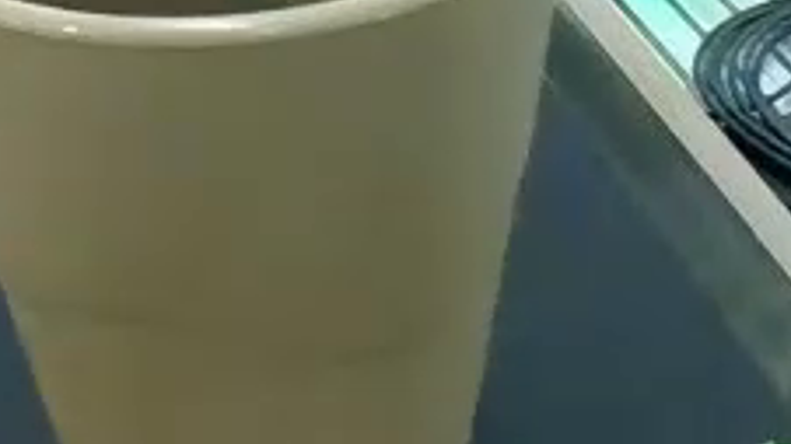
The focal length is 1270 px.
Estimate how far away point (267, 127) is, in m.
0.129
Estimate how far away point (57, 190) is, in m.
0.139
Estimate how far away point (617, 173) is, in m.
0.346
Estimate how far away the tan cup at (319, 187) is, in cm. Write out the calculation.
True size ≈ 7.2 cm
Opposite edges: (3, 293), (534, 116)
Apparent size = √((534 - 3)² + (293 - 116)²) = 560 px
Distance = focal length · true size / apparent size = 1270 · 7.2 / 560 = 16.3 cm
